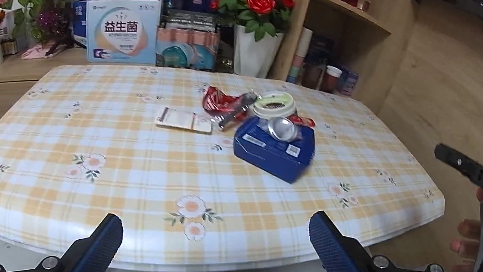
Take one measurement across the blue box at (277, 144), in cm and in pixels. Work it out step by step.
Real size ~ 14.0 cm
Endpoints: (240, 125), (310, 161)
Apparent size = sqrt((310 - 240)**2 + (161 - 125)**2) = 79 px
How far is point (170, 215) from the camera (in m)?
0.296
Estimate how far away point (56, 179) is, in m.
0.295
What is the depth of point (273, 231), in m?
0.301
